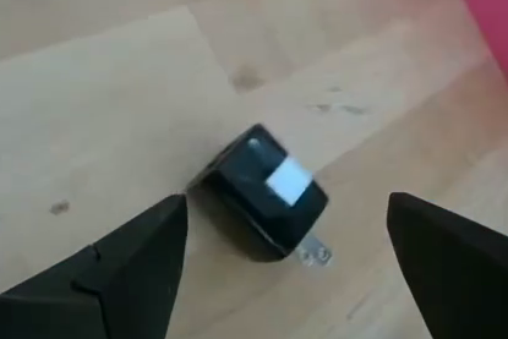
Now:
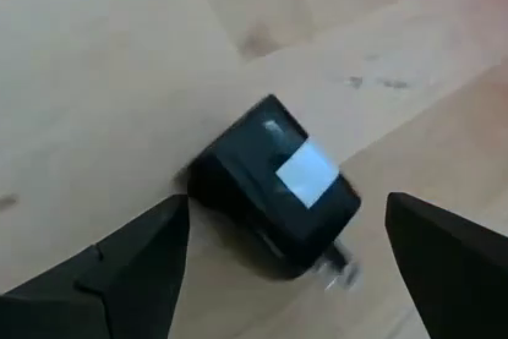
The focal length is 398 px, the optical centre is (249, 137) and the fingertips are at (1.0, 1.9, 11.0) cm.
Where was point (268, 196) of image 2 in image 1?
[259, 200]
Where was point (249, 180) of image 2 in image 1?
[243, 188]
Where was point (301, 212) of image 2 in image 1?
[285, 211]
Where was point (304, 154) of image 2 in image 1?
[285, 168]
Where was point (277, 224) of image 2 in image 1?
[266, 221]
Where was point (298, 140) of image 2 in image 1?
[280, 157]
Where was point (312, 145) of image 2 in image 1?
[291, 160]
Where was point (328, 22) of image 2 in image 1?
[301, 62]
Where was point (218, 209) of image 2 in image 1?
[219, 212]
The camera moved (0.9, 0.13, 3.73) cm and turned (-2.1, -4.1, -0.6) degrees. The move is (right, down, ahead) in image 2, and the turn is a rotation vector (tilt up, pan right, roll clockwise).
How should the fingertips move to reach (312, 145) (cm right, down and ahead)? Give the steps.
Same point in image 1: (291, 160)
Lens distortion: small
Without the rotation = (291, 160) rotated by (2.1, 4.1, 0.6) degrees = (320, 146)
Shift in x = 320 - 312 = 8 px, too small to triangulate
Estimated depth ≈ 10.7 cm
Right of the camera = (x - centre x) · depth / focal length = (312 - 249) · 10.7 / 398 = 1.7 cm
Down from the camera = (y - centre y) · depth / focal length = (145 - 137) · 10.7 / 398 = 0.2 cm
Offset = (right, down, depth) - fingertips = (1.7, 0.2, 10.7) - (1.0, 1.9, 11.0) = (0.7, -1.7, -0.3) cm
Between the fingers? maybe
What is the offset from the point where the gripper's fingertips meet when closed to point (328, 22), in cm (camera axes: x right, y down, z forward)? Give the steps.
Same point in image 1: (301, 62)
Lens distortion: small
Without the rotation = (301, 62) rotated by (2.1, 4.1, 0.6) degrees = (332, 46)
Shift in y = 46 - 22 = 24 px
Pixels from centre = 46 - 137 = -91 px
Depth = (focal length · move down - pixels from centre · move ahead) / shift = (398 · 0.13 - (-91) · 3.73) / 24 = (51.74 - (-339.43)) / 24 = 391.17 / 24 = 16.3 cm
Right of the camera = (x - centre x) · depth / focal length = (328 - 249) · 16.3 / 398 = 3.2 cm
Down from the camera = (y - centre y) · depth / focal length = (22 - 137) · 16.3 / 398 = -4.7 cm
Offset = (right, down, depth) - fingertips = (3.2, -4.7, 16.3) - (1.0, 1.9, 11.0) = (2.2, -6.6, 5.3) cm
Between the fingers? no
